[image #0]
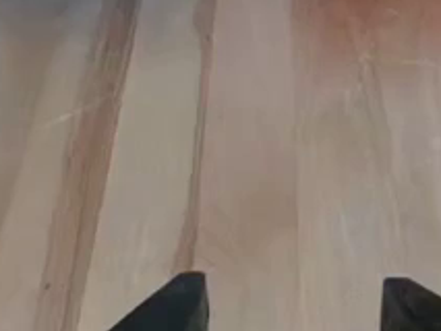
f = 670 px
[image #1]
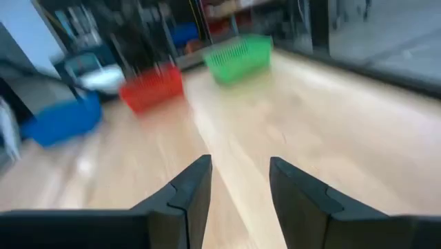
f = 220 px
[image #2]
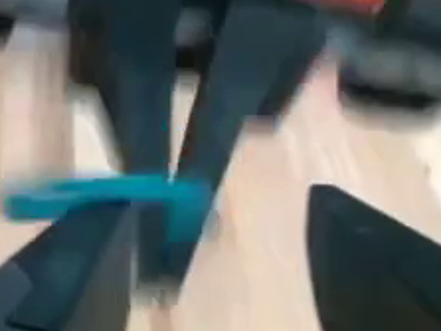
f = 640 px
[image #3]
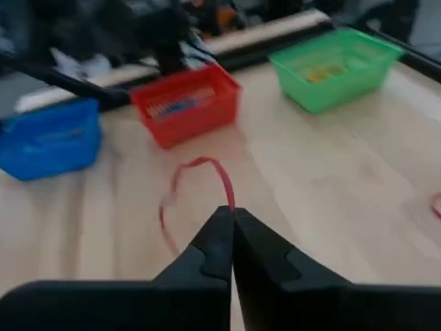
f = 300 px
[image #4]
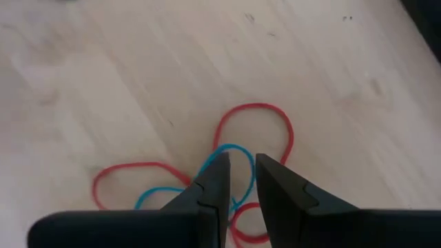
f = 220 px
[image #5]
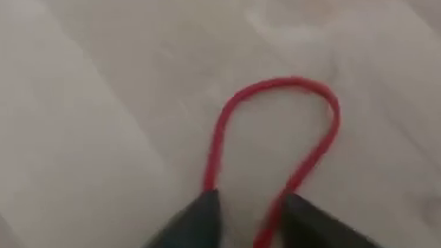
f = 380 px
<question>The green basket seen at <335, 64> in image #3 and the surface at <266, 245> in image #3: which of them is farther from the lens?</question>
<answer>Looks like the green basket seen at <335, 64> in image #3.</answer>
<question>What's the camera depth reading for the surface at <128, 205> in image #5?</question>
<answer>The depth is 89 mm.</answer>
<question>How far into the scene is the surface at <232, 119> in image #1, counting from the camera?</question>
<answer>About 408 mm.</answer>
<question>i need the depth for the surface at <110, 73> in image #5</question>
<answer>About 95 mm from the camera.</answer>
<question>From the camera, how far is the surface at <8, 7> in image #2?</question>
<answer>Its depth is about 196 mm.</answer>
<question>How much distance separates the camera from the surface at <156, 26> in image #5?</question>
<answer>Its depth is about 98 mm.</answer>
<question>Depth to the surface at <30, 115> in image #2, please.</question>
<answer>Roughly 415 mm from the viewpoint.</answer>
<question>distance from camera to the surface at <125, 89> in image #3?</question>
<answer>Around 567 mm.</answer>
